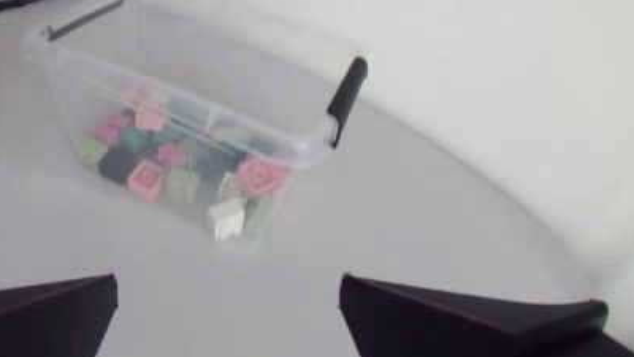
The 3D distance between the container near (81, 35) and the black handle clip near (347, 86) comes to 27.5 centimetres.
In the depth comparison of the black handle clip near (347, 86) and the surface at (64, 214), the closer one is the black handle clip near (347, 86).
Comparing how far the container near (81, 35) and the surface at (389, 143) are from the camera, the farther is the surface at (389, 143).
